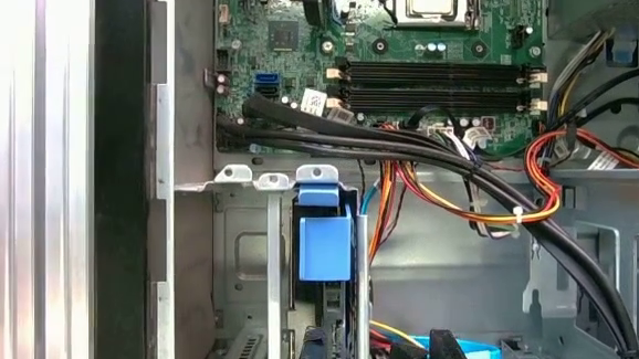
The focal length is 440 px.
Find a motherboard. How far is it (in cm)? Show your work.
Location: (367, 13)
Edges: (216, 29), (542, 29)
Apparent span = 542 − 216 = 326 px
Real span ≈ 24.5 cm
Distance from the camera = focal length × real span ÷ apparent span = 440 × 24.5 ÷ 326 = 33.1 cm
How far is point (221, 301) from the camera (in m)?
0.329
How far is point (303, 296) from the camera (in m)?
0.185
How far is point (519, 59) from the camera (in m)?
0.331
